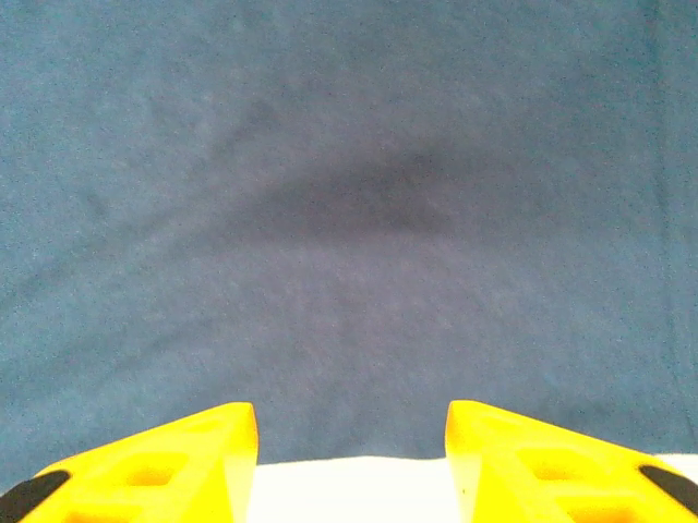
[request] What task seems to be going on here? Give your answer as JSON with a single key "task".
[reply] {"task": "handling a piece of fabric, perhaps to fold or flatten it"}
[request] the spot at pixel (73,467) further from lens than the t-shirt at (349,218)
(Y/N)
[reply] N
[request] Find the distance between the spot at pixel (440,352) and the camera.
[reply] Relative to the camera, the spot at pixel (440,352) sits at a depth of 15.3 cm.
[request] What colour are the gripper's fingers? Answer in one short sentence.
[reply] The gripper's fingers are bright yellow.
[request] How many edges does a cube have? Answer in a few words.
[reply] Twelve edges.
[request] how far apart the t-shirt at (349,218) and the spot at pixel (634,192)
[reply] Straight-line distance, the t-shirt at (349,218) to the spot at pixel (634,192): 9.3 cm.
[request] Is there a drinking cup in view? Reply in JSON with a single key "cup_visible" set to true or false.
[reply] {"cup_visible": false}
